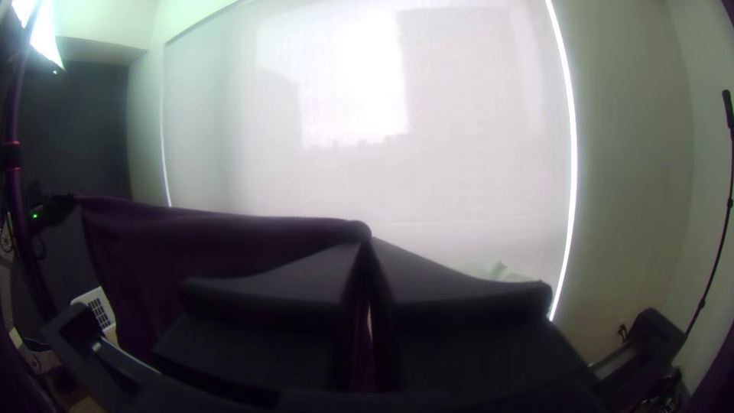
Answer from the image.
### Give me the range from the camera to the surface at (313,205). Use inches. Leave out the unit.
37.1

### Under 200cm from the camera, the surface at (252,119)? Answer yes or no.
Yes.

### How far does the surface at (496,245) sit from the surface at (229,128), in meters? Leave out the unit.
1.132

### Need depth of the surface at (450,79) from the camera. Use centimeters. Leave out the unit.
78.7

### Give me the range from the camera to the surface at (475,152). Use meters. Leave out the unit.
0.804

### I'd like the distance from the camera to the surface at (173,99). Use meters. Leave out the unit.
1.050

